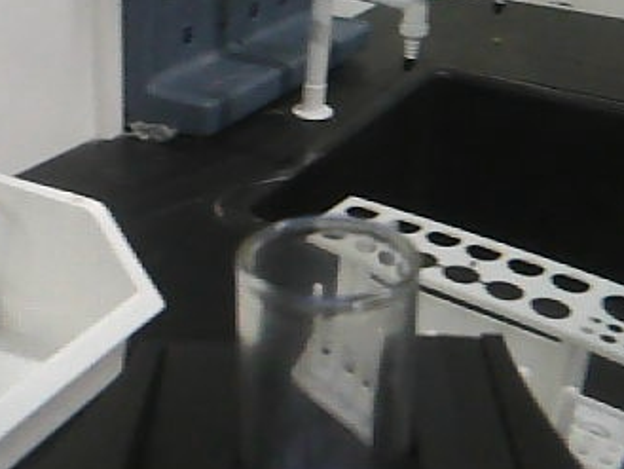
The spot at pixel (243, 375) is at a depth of 105 mm.
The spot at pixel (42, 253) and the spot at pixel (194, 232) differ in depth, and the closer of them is the spot at pixel (42, 253).
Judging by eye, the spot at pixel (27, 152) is 867 mm from the camera.
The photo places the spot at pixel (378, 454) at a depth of 98 mm.
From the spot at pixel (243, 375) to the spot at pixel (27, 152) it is 809 mm.
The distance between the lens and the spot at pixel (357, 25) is 1193 mm.
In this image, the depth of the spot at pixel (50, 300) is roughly 604 mm.
